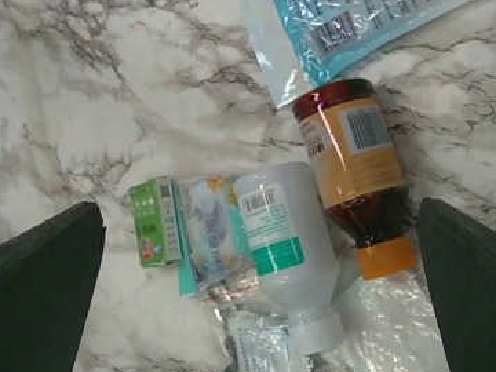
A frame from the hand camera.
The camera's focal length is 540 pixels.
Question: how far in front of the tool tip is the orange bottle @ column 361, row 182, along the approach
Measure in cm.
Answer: About 7.2 centimeters

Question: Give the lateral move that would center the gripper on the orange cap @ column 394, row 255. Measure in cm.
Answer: 6.2 centimeters to the right

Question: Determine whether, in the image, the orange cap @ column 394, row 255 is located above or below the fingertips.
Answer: Below

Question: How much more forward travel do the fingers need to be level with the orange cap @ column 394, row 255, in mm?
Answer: About 45 millimeters

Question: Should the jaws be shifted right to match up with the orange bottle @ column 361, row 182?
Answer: Yep

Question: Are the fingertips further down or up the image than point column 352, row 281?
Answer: Up

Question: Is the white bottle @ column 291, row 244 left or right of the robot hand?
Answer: Right

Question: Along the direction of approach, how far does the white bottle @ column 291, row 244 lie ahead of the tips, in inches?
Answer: About 2.4 inches

